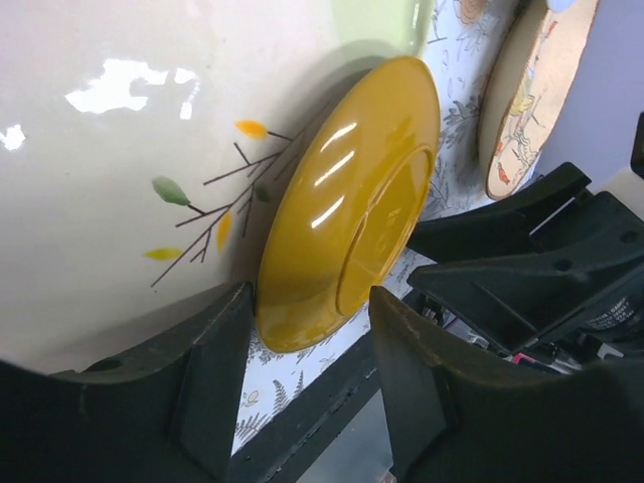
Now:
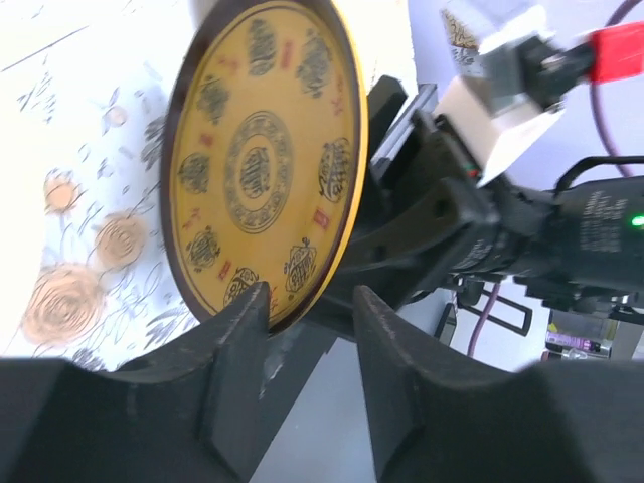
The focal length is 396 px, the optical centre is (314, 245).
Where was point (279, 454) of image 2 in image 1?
[334, 449]
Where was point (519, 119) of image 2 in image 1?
out of view
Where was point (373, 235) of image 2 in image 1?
moved
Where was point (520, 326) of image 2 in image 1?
hidden
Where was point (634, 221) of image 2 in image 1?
out of view
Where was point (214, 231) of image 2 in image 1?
moved
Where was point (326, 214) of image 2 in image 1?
moved
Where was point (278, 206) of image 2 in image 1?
moved
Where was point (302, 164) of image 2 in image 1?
moved
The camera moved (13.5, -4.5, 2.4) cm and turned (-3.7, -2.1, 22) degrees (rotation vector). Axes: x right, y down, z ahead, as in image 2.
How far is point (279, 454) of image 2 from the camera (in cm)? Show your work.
In image 1: (334, 449)
Lens distortion: small
Corrected for the turn = (334, 449) rotated by (3.7, 2.1, -22) degrees = (416, 395)
Shift in x = 416 − 279 = 137 px
Pixels from centre = 416 − 314 = 102 px
Depth = (focal length × move right − pixels from centre × move ahead) / shift = (396 × 13.5 − 102 × 2.4) / 137 = (5346 − 244.8) / 137 = 5101.2 / 137 = 37.2 cm
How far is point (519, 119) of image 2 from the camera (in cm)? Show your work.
In image 1: out of view, so can't triangulate
Estimated depth ≈ 16.3 cm
